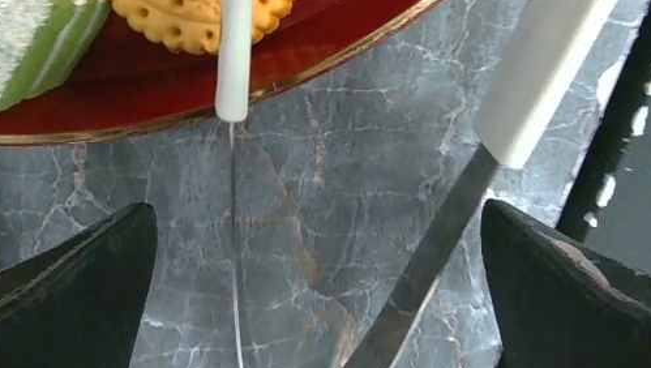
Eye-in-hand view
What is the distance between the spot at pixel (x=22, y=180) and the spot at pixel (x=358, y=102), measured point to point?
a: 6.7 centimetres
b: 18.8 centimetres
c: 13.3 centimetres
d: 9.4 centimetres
d: 9.4 centimetres
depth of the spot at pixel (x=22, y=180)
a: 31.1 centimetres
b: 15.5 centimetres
b: 15.5 centimetres
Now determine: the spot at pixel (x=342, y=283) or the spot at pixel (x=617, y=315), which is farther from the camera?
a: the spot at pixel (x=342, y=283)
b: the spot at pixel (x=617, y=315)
a: the spot at pixel (x=342, y=283)
